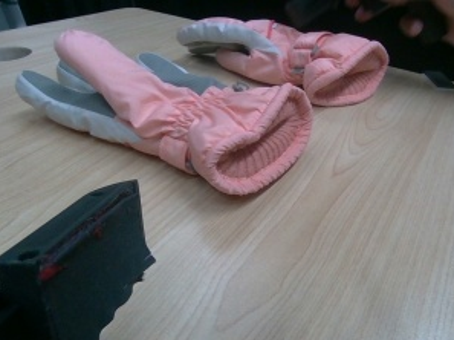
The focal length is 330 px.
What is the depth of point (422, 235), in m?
0.186
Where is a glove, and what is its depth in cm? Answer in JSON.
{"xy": [332, 63], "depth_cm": 28.4}
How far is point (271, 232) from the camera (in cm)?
18.1
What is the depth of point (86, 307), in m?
0.068
